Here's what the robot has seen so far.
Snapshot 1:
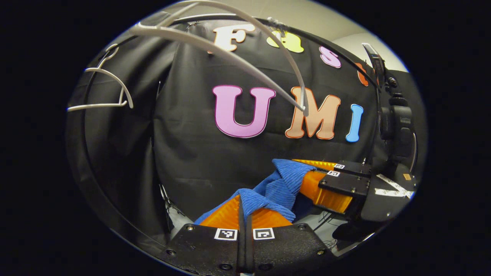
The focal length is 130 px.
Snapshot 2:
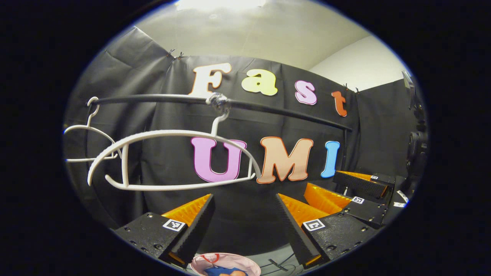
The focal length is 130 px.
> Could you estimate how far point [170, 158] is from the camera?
Approximately 22.6 inches.
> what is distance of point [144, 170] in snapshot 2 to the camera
The depth is 20.9 inches.
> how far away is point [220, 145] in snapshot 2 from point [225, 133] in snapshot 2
Estimated: 2.9 inches.
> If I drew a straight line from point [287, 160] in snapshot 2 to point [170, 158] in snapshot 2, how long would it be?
24.8 inches
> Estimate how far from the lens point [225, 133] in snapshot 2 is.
Approximately 24.9 inches.
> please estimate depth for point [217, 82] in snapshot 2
It's 26.9 inches away.
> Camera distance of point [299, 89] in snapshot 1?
It's about 19.5 inches away.
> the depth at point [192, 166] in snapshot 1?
22.1 inches.
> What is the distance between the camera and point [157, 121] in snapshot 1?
Roughly 21.2 inches from the viewpoint.
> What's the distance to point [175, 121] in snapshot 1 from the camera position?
Depth: 21.6 inches.
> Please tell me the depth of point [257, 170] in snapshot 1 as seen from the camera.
Somewhere near 22.8 inches.
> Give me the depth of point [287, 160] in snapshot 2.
About 23.8 inches from the camera.
